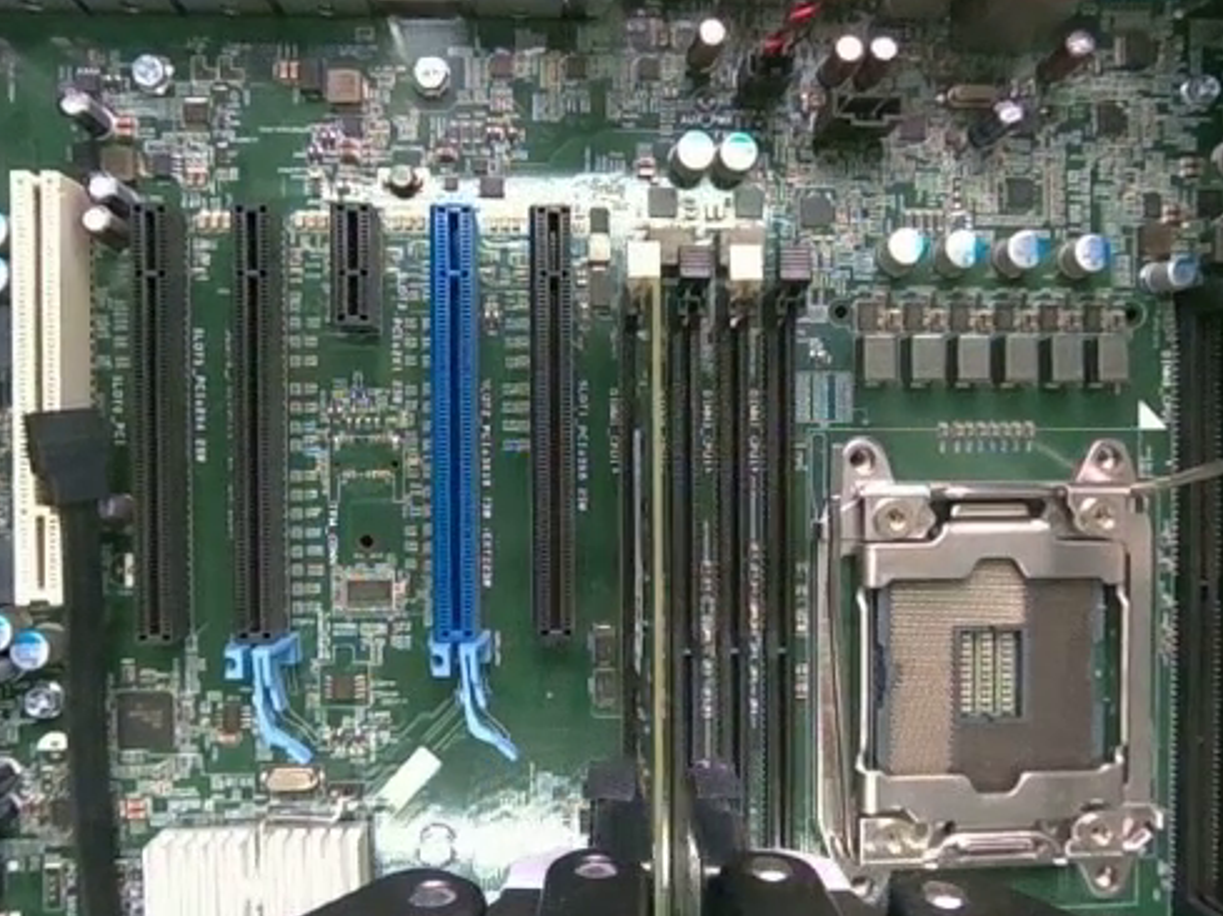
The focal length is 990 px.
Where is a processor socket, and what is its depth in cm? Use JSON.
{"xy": [986, 661], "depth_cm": 21.7}
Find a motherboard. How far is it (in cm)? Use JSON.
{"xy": [386, 133], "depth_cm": 21.0}
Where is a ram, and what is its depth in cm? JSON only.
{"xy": [659, 561], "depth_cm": 21.2}
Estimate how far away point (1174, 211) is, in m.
0.219
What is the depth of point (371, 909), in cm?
9.5
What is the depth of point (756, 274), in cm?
19.5
